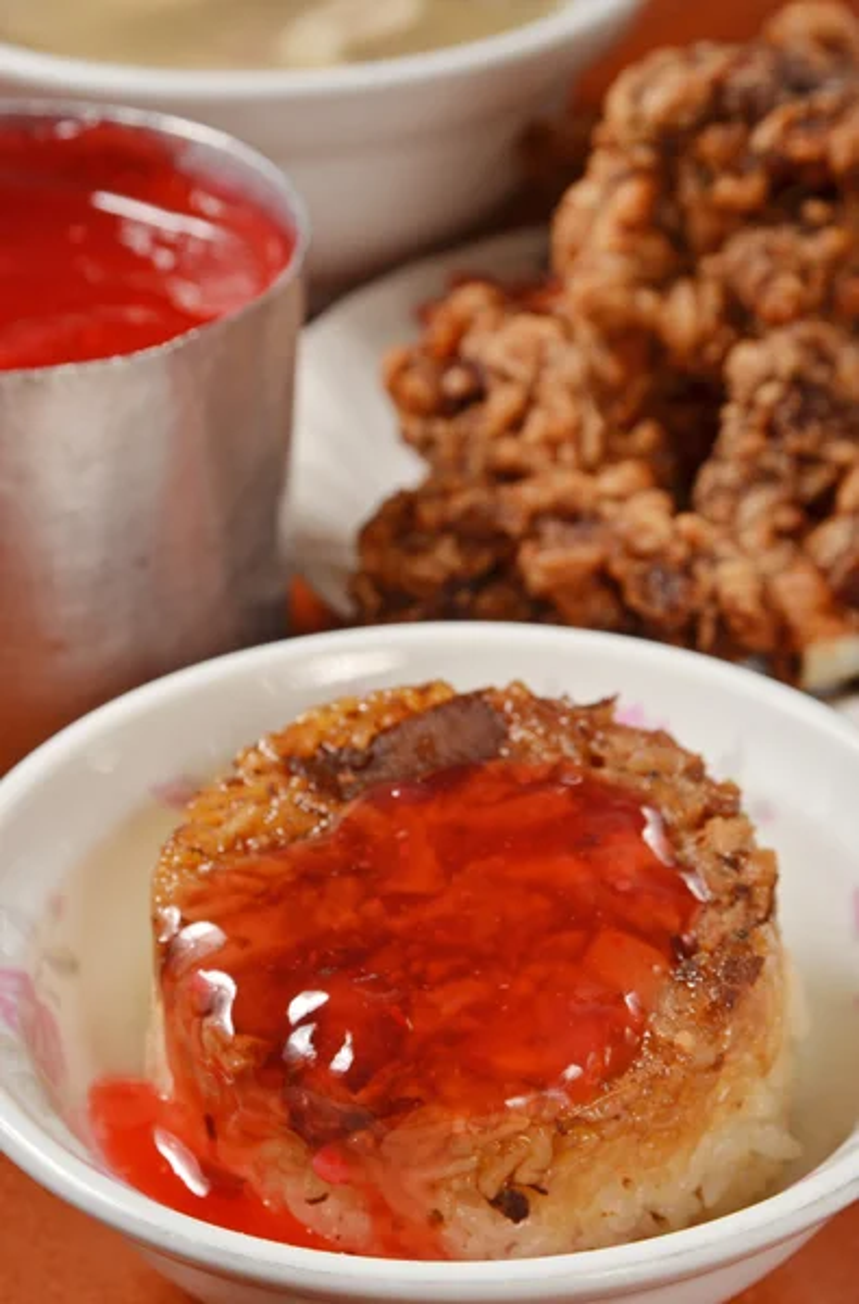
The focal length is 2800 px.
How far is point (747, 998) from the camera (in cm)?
32.8
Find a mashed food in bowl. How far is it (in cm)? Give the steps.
Pixel: (466, 983)
Edges: (159, 989), (779, 976)
Span in the image = sqrt((779 - 159)**2 + (989 - 976)**2) = 620 px
True span ~ 7.3 cm
Distance from the camera = focal length * true span / span in the image = 2800 * 7.3 / 620 = 33.0 cm
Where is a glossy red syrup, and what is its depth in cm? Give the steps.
Pixel: (407, 979)
Edges: (103, 1135), (664, 839)
Span in the image = sqrt((664 - 103)**2 + (1135 - 839)**2) = 634 px
True span ~ 7.4 cm
Distance from the camera = focal length * true span / span in the image = 2800 * 7.4 / 634 = 32.7 cm
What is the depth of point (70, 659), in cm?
42.3
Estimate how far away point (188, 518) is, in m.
0.424
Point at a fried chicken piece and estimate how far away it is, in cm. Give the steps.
Pixel: (566, 563)
Edges: (362, 537), (766, 590)
Span in the image = sqrt((766 - 362)**2 + (590 - 537)**2) = 407 px
True span ~ 6.5 cm
Distance from the camera = focal length * true span / span in the image = 2800 * 6.5 / 407 = 44.7 cm
